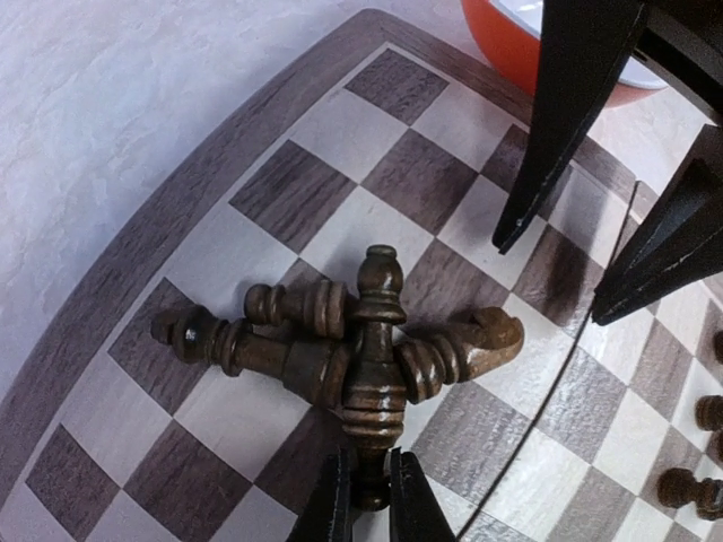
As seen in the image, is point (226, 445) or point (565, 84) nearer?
point (565, 84)

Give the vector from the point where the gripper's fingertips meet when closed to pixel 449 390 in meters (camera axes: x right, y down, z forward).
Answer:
(0.024, -0.016, 0.017)

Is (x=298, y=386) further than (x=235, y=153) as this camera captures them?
No

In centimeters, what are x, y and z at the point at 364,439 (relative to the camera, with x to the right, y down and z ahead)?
(0.0, 4.0, 9.0)

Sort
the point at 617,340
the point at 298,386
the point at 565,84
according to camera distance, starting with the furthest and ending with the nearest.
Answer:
the point at 617,340 > the point at 298,386 > the point at 565,84

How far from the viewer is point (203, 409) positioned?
0.339 feet

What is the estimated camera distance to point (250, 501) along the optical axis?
0.318 feet

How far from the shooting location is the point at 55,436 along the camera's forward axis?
95mm

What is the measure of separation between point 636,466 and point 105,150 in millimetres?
253

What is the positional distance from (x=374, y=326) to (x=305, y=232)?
0.040 metres

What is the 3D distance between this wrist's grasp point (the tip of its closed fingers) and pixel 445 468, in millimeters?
25

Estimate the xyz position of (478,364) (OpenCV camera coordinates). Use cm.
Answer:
(3.0, 2.4, 9.9)

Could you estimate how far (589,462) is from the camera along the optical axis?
0.352 ft

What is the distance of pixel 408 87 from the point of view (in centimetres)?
14.1

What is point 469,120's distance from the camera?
0.457 feet

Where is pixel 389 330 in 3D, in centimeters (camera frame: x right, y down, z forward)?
(0.7, 1.5, 9.9)

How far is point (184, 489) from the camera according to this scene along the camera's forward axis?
0.096 metres

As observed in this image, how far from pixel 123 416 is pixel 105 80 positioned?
0.549 feet

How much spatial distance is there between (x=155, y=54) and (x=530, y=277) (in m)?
0.205

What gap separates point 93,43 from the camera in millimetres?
169

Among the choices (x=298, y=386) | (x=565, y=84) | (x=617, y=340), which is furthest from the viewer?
(x=617, y=340)

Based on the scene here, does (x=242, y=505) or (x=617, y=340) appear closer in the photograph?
(x=242, y=505)

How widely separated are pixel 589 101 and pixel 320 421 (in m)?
0.104

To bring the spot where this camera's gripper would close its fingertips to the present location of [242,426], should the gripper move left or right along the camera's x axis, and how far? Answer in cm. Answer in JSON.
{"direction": "left", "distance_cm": 3.5}

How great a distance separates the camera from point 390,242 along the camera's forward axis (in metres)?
0.122

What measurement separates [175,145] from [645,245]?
17.9cm

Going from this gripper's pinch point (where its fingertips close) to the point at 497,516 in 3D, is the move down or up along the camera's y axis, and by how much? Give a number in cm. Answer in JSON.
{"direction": "down", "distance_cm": 2.3}
